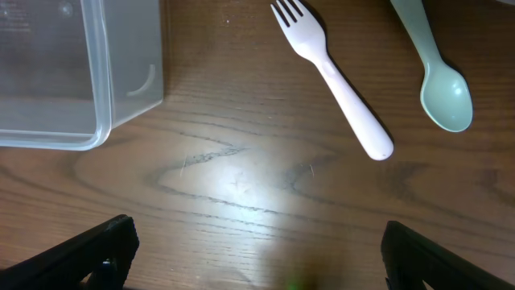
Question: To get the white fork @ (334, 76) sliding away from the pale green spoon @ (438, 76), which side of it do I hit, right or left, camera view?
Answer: right

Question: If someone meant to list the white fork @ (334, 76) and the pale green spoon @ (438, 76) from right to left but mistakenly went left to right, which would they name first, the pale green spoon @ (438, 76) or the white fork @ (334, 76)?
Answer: the white fork

